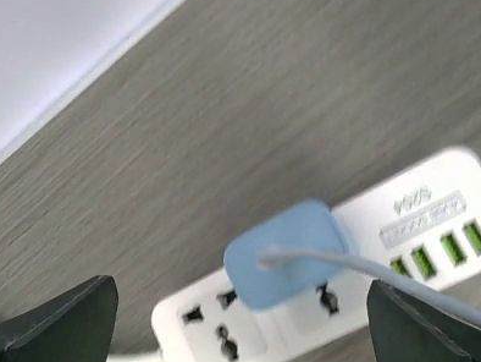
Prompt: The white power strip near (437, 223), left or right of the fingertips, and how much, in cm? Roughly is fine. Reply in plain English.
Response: 8 cm right to line up with the white power strip near (437, 223).

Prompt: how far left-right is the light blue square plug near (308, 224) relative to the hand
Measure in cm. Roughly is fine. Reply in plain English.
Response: That's 2 cm right.

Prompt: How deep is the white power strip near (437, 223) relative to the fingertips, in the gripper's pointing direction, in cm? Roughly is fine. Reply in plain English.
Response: 4 cm or so.

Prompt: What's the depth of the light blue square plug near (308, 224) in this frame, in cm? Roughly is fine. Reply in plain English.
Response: Around 16 cm.

